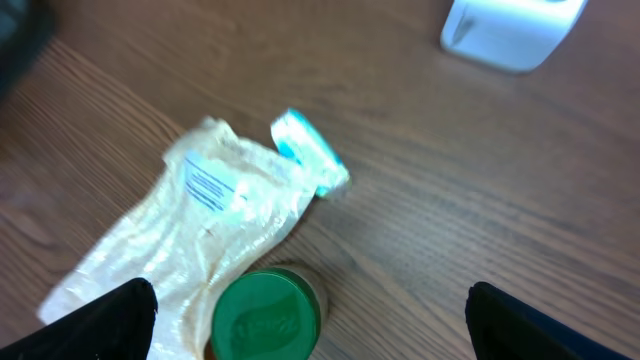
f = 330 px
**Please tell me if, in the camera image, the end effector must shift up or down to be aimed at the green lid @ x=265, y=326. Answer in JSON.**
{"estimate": "down"}

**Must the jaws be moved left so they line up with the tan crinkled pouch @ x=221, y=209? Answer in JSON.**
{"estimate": true}

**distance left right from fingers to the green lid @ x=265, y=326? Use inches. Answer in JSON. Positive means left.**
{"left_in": 1.2}

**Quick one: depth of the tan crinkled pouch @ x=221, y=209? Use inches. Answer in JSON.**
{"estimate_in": 10.1}

